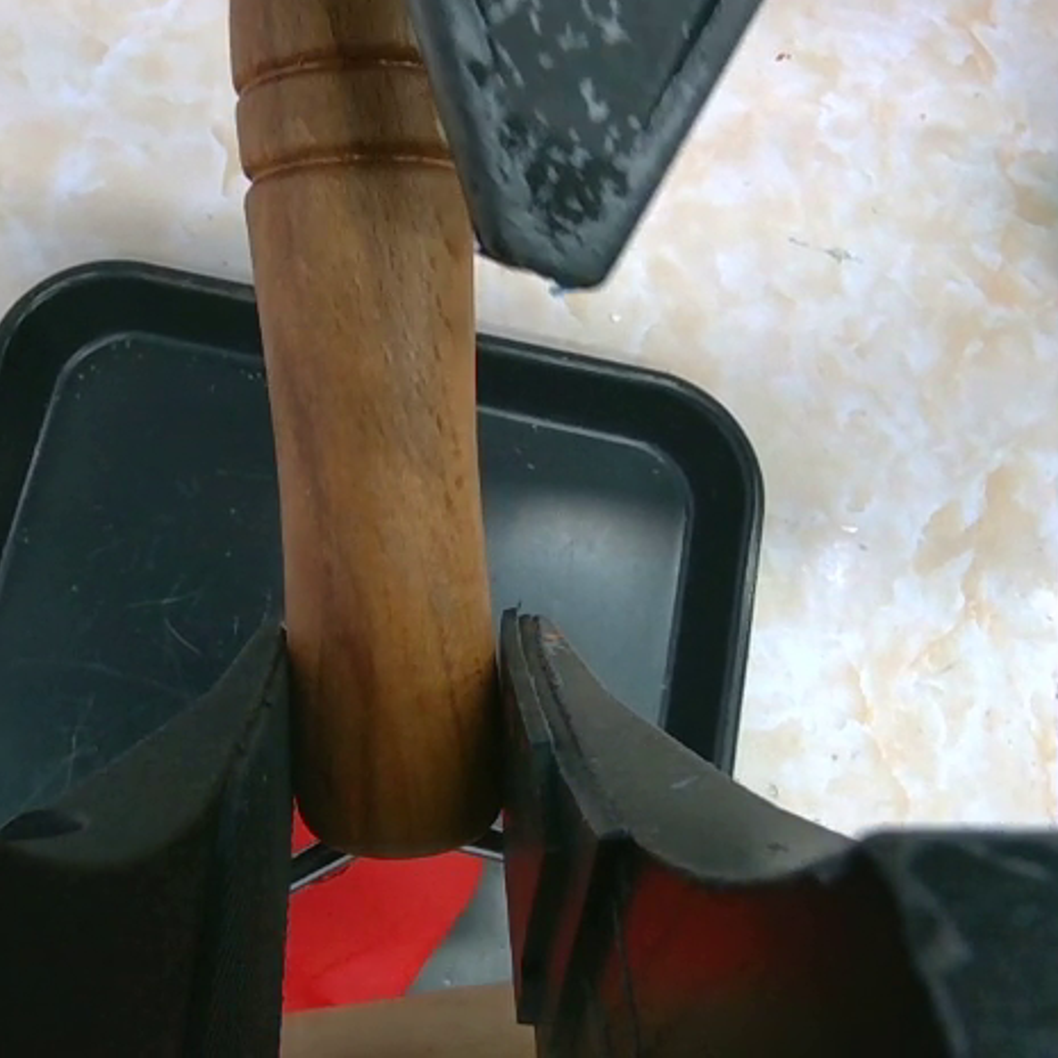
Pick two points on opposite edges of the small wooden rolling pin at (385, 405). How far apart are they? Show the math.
Actual span: about 2.4 cm
Edge pixels: (274, 415), (474, 398)
Span in pixels = sqrt((474 - 274)^2 + (415 - 398)^2) = 201 px
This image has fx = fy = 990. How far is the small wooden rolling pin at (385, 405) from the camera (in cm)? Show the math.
Distance = focal length * actual span / span in pixels = 990 * 2.4 / 201 = 11.8 cm
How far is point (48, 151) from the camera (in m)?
0.340
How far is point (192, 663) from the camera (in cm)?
30.1
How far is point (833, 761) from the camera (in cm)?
30.8
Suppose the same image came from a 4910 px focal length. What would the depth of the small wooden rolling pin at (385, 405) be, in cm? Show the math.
Distance = focal length * actual span / span in pixels = 4910 * 2.4 / 201 = 58.6 cm
